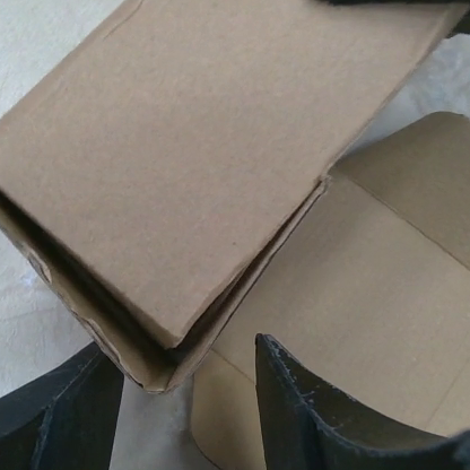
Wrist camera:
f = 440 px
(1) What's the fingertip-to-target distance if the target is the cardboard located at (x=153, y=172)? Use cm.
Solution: 7.9 centimetres.
